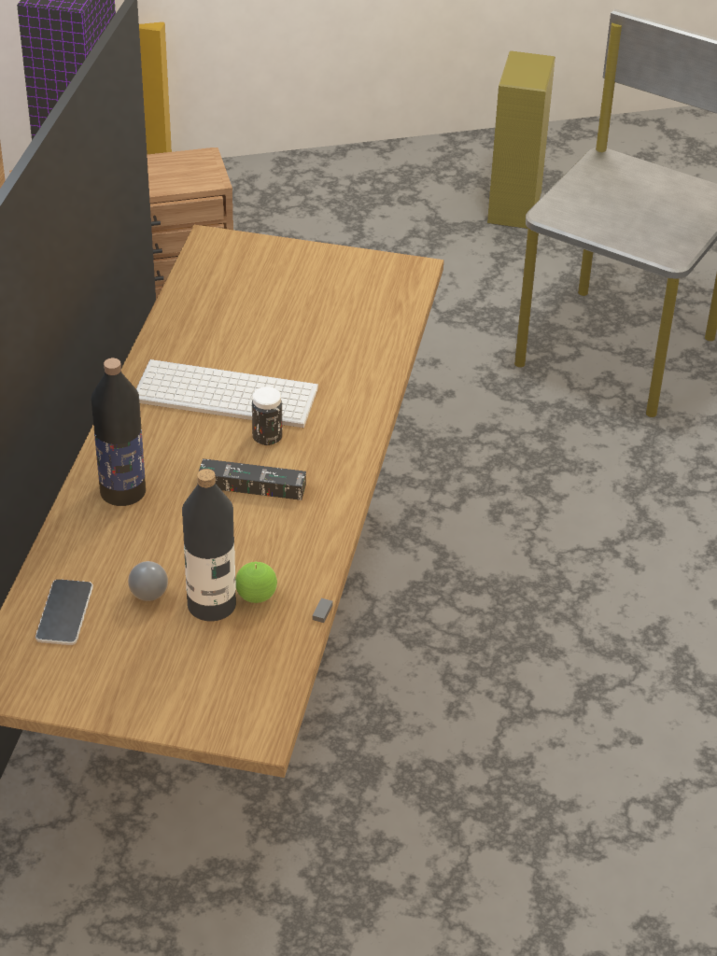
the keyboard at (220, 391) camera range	12.4ft
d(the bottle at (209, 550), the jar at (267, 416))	1.6ft
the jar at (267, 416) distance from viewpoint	11.9ft
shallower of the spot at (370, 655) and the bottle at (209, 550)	the bottle at (209, 550)
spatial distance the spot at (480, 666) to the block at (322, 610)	2.8ft
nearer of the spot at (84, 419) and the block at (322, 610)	the block at (322, 610)
